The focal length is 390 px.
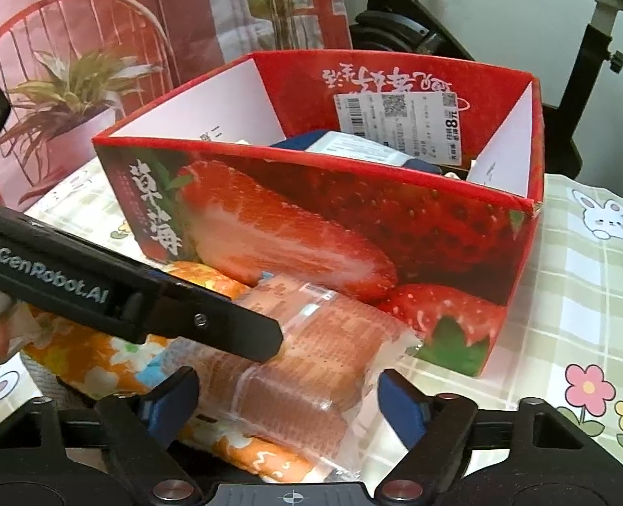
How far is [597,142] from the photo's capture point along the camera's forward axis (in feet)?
3.018

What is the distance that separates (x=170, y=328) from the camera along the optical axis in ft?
0.402

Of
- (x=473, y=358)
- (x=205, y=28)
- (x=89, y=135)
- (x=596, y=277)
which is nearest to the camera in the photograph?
(x=473, y=358)

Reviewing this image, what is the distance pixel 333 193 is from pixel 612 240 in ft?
0.982

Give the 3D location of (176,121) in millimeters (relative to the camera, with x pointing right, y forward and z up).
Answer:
(-123, 333, 125)

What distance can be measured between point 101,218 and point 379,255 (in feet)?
1.209

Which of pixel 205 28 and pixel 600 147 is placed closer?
pixel 205 28

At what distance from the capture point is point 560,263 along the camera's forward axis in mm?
278

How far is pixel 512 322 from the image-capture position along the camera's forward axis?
0.243m

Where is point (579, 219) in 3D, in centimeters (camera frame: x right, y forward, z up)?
(26.6, 31.9, 3.8)

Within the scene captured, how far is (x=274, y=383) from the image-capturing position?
0.141 meters

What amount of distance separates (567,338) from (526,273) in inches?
2.61

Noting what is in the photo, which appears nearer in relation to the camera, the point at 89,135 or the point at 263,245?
the point at 263,245

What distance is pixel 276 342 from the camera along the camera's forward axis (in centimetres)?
14.9

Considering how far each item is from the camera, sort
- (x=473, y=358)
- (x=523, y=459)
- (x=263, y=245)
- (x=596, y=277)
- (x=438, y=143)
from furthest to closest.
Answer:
1. (x=438, y=143)
2. (x=596, y=277)
3. (x=263, y=245)
4. (x=473, y=358)
5. (x=523, y=459)

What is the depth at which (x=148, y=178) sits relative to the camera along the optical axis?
25.5 cm

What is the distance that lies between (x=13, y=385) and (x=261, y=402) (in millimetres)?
267

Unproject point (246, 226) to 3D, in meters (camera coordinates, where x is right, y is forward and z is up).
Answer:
(-0.039, 0.234, 0.016)

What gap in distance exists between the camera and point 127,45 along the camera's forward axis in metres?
0.583

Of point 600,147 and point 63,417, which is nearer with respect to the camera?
point 63,417

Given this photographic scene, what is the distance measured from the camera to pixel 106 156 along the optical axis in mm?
267

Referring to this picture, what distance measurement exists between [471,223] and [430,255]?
29 millimetres

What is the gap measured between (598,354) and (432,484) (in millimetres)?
240
